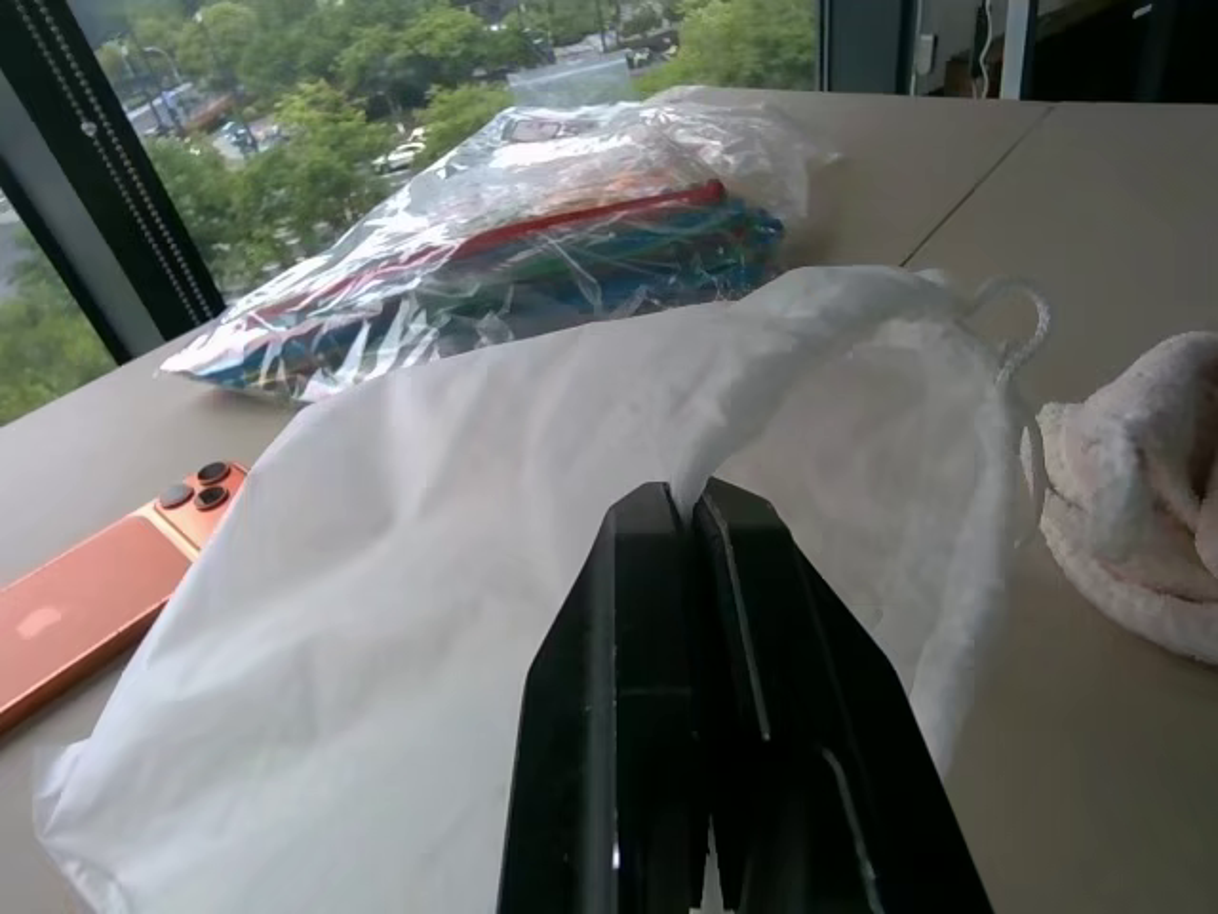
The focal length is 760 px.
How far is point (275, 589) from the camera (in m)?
0.17
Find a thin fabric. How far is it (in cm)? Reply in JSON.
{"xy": [568, 218], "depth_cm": 40.6}
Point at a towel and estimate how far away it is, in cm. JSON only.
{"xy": [1131, 456], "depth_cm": 21.7}
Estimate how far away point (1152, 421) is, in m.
0.22
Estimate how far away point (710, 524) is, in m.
0.08
